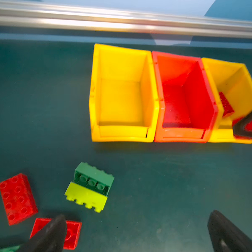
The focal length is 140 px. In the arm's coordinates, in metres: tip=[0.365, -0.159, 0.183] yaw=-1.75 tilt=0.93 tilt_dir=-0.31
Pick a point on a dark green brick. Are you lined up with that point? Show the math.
Dark green brick: pixel (93, 176)
Spot straight below the gripper: (117, 210)
Gap right in the image ~ -0.043 m
Gap up in the image ~ 0.046 m
Image right, in the arm's axes = (cos(yaw), sin(yaw)) = (cos(-1.75), sin(-1.75)) = (-0.178, -0.984)
Image up, in the arm's axes = (-sin(yaw), cos(yaw)) = (0.984, -0.178)
Move = gap right * image right + gap up * image up = -0.043 * (-0.178, -0.984) + 0.046 * (0.984, -0.178) = (0.053, 0.034) m
New position = tip + move = (0.365, -0.159) + (0.053, 0.034) = (0.418, -0.125) m
Distance to move = sqrt(0.053**2 + 0.034**2) = 0.063 m
Lined up (within 0.02 m)? 0.063 >= 0.02, so no
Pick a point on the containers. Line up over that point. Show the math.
Containers: pixel (180, 136)
Spot straight below the gripper: (117, 210)
Gap right in the image ~ 0.117 m
Gap up in the image ~ 0.122 m
Image right, in the arm's axes = (cos(yaw), sin(yaw)) = (cos(-1.75), sin(-1.75)) = (-0.178, -0.984)
Image up, in the arm's axes = (-sin(yaw), cos(yaw)) = (0.984, -0.178)
Move = gap right * image right + gap up * image up = 0.117 * (-0.178, -0.984) + 0.122 * (0.984, -0.178) = (0.099, -0.137) m
New position = tip + move = (0.365, -0.159) + (0.099, -0.137) = (0.464, -0.296) m
Distance to move = sqrt(0.099**2 + (-0.137)**2) = 0.169 m
Lined up before moving (within 0.02 m)? 0.169 >= 0.02, so no
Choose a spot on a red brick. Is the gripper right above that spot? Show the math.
Red brick: pixel (16, 198)
Spot straight below the gripper: (117, 210)
Gap right in the image ~ -0.155 m
Gap up in the image ~ 0.017 m
Image right, in the arm's axes = (cos(yaw), sin(yaw)) = (cos(-1.75), sin(-1.75)) = (-0.178, -0.984)
Image up, in the arm's axes = (-sin(yaw), cos(yaw)) = (0.984, -0.178)
Move = gap right * image right + gap up * image up = -0.155 * (-0.178, -0.984) + 0.017 * (0.984, -0.178) = (0.044, 0.149) m
New position = tip + move = (0.365, -0.159) + (0.044, 0.149) = (0.409, -0.010) m
Distance to move = sqrt(0.044**2 + 0.149**2) = 0.155 m
Lined up (within 0.02 m)? 0.155 >= 0.02, so no
